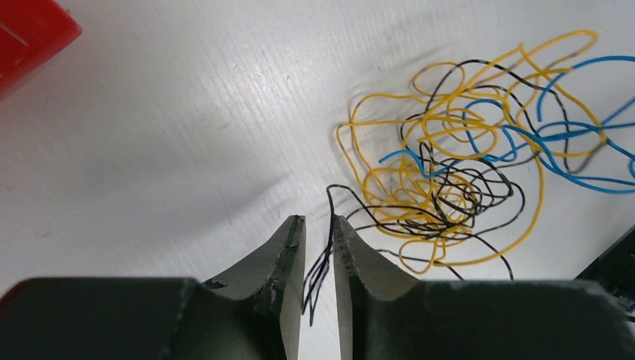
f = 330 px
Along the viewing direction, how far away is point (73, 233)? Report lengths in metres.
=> It's 0.142 m away.
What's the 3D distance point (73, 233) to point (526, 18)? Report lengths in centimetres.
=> ~30.5 cm
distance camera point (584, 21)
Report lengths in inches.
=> 10.1 in from the camera.
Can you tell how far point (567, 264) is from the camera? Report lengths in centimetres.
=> Maybe 33.8 cm.
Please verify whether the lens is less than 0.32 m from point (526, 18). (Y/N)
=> Y.
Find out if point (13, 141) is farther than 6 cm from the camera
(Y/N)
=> Y.
